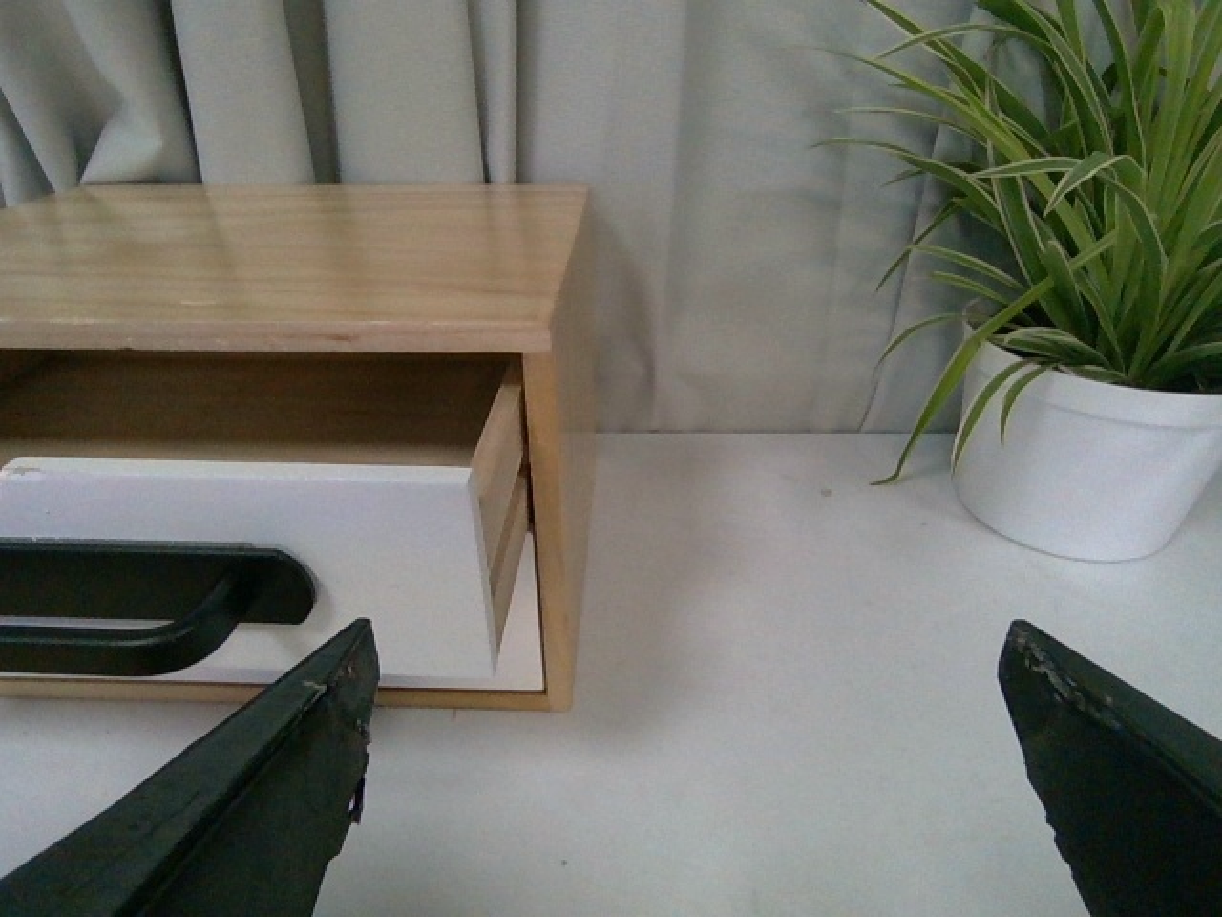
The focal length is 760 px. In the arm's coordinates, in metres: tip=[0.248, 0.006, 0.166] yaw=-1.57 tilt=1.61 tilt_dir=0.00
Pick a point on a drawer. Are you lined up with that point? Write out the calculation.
Drawer: at (363, 556)
Where the gripper would land, going straight down: below the image
Error right in the image ~ -0.084 m
Error up in the image ~ 0.110 m
Image right, in the arm's axes = (cos(yaw), sin(yaw)) = (cos(-1.57), sin(-1.57)) = (0.001, -1.000)
Image up, in the arm's axes = (-sin(yaw), cos(yaw)) = (1.000, 0.001)
Move = error right * image right + error up * image up = -0.084 * (0.001, -1.000) + 0.110 * (1.000, 0.001) = (0.110, 0.084) m
New position = tip + move = (0.248, 0.006) + (0.110, 0.084) = (0.358, 0.090) m
Distance to move = sqrt(0.110**2 + 0.084**2) = 0.138 m
Lined up (within 0.02 m)? 0.138 >= 0.02, so no
